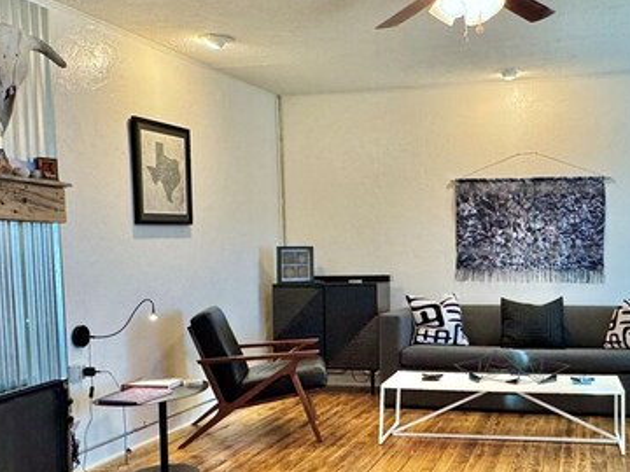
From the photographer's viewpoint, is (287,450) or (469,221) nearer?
(287,450)

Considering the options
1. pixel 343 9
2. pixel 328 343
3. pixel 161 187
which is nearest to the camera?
pixel 343 9

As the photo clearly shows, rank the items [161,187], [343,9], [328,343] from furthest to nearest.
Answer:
[328,343]
[161,187]
[343,9]

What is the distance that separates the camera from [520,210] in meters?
6.05

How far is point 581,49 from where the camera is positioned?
5009 millimetres

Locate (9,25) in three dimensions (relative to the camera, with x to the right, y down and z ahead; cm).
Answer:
(-144, -99, 380)

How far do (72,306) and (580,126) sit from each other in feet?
13.3

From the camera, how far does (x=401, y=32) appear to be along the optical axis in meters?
4.64

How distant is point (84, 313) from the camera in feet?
13.9

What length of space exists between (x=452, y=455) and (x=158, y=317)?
80.9 inches

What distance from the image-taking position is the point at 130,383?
4273 millimetres

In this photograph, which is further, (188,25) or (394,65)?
(394,65)

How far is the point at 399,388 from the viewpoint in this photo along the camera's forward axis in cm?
445

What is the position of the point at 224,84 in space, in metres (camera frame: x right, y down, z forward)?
(-0.67, -1.14, 5.86)

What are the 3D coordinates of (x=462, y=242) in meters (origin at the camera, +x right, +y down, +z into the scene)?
(1.24, 0.05, 6.21)

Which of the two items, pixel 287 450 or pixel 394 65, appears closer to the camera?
pixel 287 450

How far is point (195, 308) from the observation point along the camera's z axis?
534 centimetres

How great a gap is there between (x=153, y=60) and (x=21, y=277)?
1837 mm

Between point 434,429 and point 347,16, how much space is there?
2596mm

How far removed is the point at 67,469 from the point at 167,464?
0.49 metres

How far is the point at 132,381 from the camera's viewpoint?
4535 millimetres

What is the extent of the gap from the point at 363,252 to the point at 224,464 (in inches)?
109

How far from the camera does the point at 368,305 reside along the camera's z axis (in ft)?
19.5
